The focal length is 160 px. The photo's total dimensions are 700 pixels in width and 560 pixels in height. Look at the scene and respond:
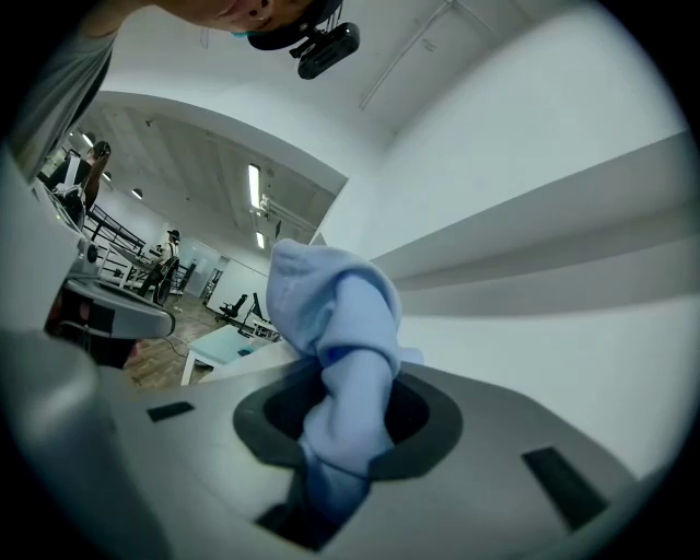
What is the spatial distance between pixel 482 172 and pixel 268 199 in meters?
3.026

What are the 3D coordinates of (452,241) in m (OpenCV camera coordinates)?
(0.234, -0.085, 0.338)

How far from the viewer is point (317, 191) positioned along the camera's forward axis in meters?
2.422

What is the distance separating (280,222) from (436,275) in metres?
3.580

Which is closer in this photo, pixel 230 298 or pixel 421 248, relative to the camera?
pixel 421 248

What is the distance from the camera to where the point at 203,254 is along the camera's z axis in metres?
4.535

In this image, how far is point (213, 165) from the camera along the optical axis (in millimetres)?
2555

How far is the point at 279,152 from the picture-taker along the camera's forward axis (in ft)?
3.028

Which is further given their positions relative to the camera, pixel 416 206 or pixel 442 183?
pixel 416 206

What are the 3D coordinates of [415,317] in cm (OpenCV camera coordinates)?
(19.9, 12.1, 47.9)

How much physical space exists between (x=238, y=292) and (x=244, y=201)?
8.669ft

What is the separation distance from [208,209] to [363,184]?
599.2cm

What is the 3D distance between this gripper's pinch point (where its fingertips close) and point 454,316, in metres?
0.374

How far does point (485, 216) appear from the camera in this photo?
242mm

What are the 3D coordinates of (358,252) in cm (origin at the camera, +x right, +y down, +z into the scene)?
(3.5, -11.4, 70.8)

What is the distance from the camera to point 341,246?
2.587ft

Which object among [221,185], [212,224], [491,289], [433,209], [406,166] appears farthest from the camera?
[212,224]

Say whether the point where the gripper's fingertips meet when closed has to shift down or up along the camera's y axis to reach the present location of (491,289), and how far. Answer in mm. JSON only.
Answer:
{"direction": "up", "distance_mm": 28}

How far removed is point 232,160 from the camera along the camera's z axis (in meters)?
2.387

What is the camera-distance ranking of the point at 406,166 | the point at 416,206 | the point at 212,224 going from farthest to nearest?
the point at 212,224 → the point at 406,166 → the point at 416,206

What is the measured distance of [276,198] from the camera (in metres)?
3.024

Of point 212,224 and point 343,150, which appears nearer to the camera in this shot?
point 343,150

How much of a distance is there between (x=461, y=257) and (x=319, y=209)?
285.7 centimetres

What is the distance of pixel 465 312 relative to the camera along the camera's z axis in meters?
0.344

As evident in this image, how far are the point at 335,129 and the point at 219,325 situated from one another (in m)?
4.856

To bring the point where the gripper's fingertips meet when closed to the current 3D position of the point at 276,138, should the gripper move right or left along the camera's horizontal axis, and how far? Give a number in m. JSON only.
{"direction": "left", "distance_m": 0.469}

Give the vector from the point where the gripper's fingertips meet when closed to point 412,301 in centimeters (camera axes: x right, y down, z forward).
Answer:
(21.3, 2.2, 41.2)
